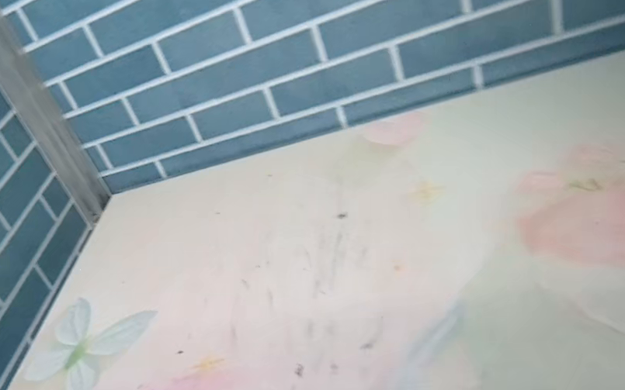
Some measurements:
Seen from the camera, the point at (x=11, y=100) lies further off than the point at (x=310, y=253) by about 0.133m.
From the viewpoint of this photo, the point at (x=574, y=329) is 0.299m away.
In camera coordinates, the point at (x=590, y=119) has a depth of 0.424m.
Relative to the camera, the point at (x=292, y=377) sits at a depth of 0.318m.
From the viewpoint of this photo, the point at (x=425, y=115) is 0.494m away.
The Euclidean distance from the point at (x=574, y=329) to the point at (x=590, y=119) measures 0.178m.
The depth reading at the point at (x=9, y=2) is 0.489m.
